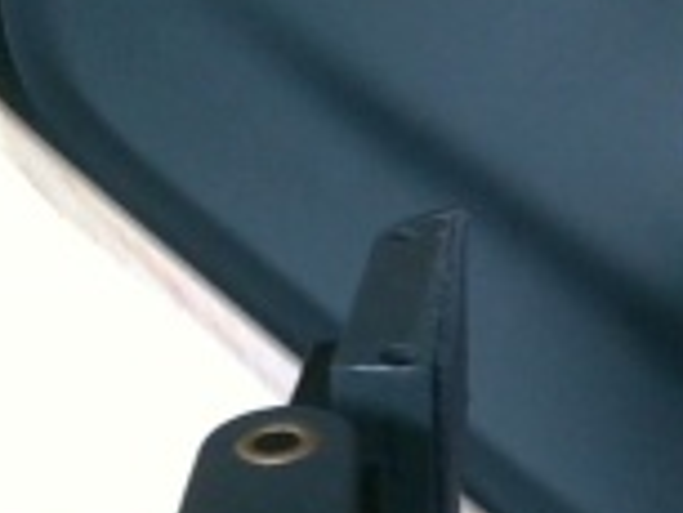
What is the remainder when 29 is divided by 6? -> The remainder when 29 is divided by 6 is 5.
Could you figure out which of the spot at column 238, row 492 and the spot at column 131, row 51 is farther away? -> The spot at column 131, row 51.
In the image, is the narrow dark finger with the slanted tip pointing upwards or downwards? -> Pointing upwards
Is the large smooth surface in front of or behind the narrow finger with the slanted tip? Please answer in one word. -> Behind
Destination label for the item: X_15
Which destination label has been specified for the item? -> The specified destination label is X_15.
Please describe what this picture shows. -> The picture is a blurry close-up of a dark part, apparently of a gripper, against a large blue-grey surface with a curved edge and a bright white area to the left.
